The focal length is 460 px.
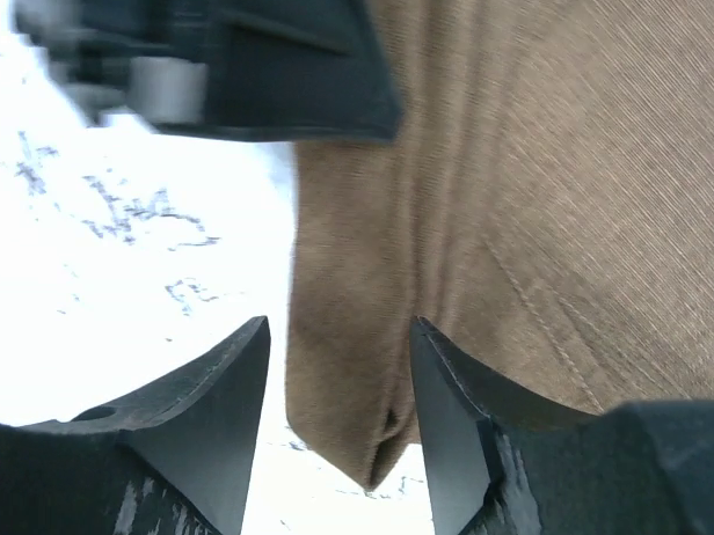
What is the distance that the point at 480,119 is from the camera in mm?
157

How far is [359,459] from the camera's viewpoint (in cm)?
19.1

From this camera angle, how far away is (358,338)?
179mm

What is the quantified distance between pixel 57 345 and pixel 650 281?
250 mm

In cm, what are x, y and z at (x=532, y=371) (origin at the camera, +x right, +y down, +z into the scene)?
(7.1, 4.2, 18.3)

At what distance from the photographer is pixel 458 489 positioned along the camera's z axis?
0.273ft

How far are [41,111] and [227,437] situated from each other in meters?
0.16

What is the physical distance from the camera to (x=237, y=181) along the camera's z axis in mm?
175

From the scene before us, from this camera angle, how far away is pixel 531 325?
178mm

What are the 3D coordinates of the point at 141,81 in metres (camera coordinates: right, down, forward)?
(-0.036, -0.031, 0.076)

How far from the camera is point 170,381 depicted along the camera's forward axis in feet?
0.30

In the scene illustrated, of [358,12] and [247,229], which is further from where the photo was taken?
[247,229]

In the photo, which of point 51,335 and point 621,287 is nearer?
point 621,287

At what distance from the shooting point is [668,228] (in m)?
0.16

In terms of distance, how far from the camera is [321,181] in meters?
0.17

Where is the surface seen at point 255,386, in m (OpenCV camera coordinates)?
(-0.029, 0.034, 0.128)

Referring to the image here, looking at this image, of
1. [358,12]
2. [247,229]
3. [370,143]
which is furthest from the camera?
[247,229]

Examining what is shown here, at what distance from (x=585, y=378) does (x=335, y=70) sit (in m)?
0.15

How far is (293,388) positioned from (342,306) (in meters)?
0.05

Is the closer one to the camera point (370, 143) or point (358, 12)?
point (358, 12)

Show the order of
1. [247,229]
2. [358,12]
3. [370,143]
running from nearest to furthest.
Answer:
[358,12] → [370,143] → [247,229]

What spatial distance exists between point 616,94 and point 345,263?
0.361ft

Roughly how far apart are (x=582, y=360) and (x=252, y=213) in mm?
143
